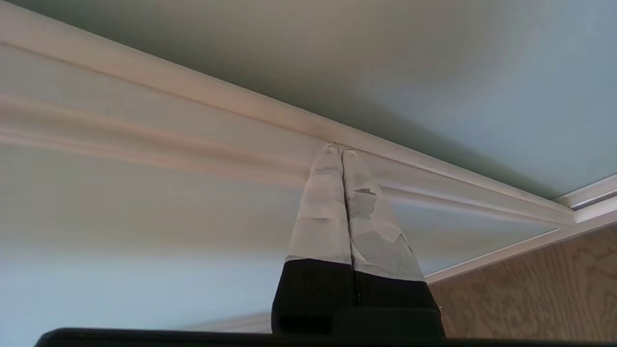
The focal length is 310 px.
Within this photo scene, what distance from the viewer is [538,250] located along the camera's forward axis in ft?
1.86

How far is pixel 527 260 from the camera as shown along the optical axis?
576 millimetres

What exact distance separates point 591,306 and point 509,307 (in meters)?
0.12

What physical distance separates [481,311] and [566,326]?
0.13 m

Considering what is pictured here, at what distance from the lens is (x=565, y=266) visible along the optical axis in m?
0.54

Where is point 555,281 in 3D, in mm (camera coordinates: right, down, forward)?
(433, 190, 542)

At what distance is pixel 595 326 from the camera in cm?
49.8

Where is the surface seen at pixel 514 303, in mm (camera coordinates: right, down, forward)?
(386, 245, 580)

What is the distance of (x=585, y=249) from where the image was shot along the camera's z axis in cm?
52.1

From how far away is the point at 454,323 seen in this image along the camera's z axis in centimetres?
65.2

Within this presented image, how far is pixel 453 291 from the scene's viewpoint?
2.173 feet

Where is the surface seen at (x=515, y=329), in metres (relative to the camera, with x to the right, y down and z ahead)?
(0.383, 0.291, 0.573)

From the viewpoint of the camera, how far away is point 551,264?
1.806 ft

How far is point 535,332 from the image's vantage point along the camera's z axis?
1.804 feet
